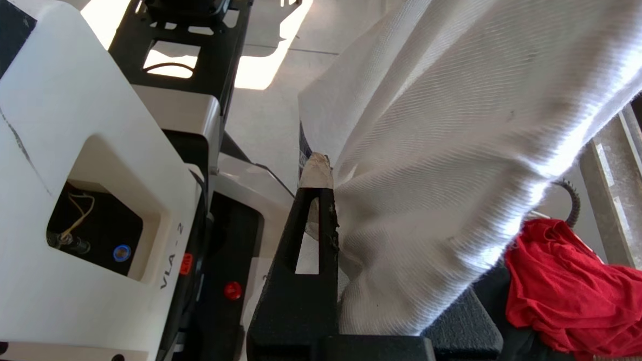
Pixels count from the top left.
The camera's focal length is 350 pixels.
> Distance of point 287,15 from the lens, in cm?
106.9 centimeters
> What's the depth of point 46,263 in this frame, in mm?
166 millimeters
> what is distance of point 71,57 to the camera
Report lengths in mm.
162 millimeters
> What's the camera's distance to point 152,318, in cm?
30.1 centimeters
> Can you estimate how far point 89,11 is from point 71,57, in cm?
112.9 centimeters
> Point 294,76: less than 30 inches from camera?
no
